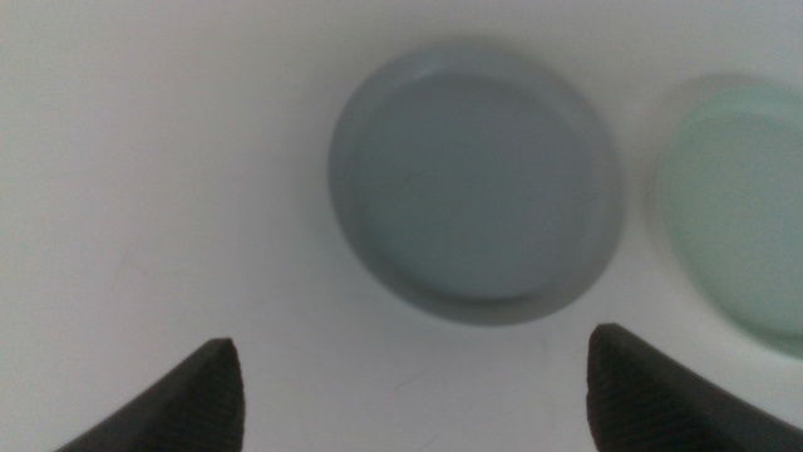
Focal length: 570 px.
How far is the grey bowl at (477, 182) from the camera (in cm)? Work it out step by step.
Real size ≈ 18.3 cm
Opposite edges: (329, 183), (621, 183)
Apparent size = 621 − 329 = 292 px
Distance = focal length × real size ÷ apparent size = 570 × 18.3 ÷ 292 = 35.7 cm
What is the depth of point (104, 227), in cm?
31.6
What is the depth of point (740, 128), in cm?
38.2
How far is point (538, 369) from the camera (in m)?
0.328
